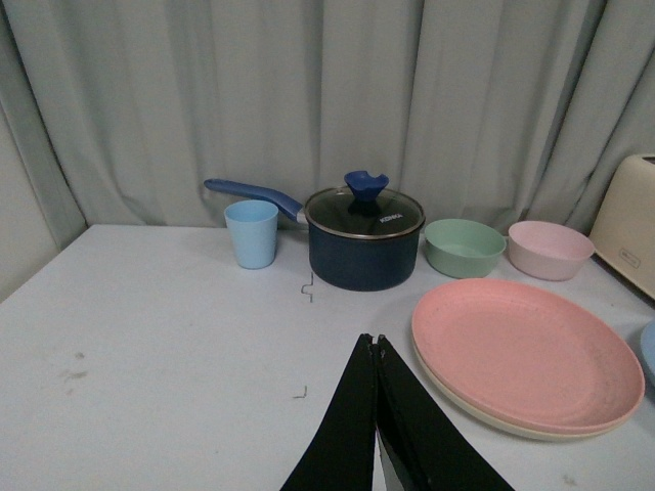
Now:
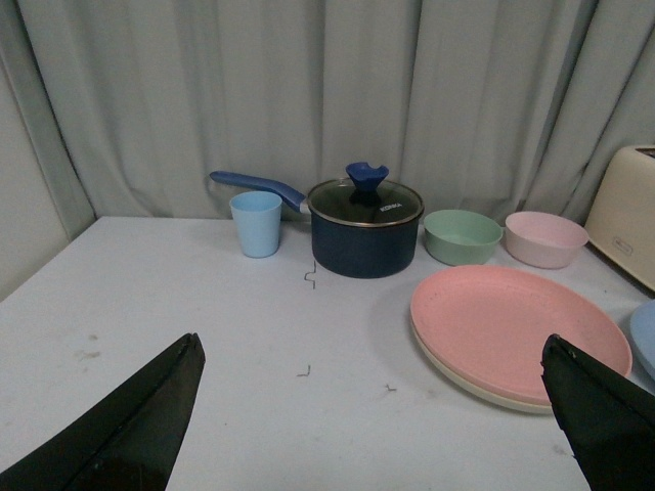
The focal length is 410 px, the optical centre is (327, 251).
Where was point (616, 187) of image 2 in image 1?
[623, 197]
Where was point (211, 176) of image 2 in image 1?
[205, 184]
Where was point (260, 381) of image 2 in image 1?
[254, 403]
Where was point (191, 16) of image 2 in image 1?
[184, 20]
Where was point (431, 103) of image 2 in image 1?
[432, 110]
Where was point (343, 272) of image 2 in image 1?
[341, 285]
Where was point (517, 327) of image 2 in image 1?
[522, 345]
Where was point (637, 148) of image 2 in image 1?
[643, 157]
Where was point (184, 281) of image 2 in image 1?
[176, 294]
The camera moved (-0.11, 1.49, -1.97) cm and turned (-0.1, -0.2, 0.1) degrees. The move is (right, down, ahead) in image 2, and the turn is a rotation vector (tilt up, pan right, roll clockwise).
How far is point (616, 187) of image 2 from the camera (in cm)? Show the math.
Same point in image 1: (623, 197)
Lens distortion: small
Corrected for the turn = (623, 197) rotated by (0.1, 0.2, -0.1) degrees = (625, 196)
Parallax in x = 625 - 616 = 9 px, too small to triangulate
Estimated depth ≈ 60.6 cm
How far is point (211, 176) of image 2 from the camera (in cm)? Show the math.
Same point in image 1: (205, 184)
Lens distortion: small
Corrected for the turn = (205, 184) rotated by (0.1, 0.2, -0.1) degrees = (206, 184)
Parallax in y = 184 - 176 = 8 px, too small to triangulate
Estimated depth ≈ 65.8 cm
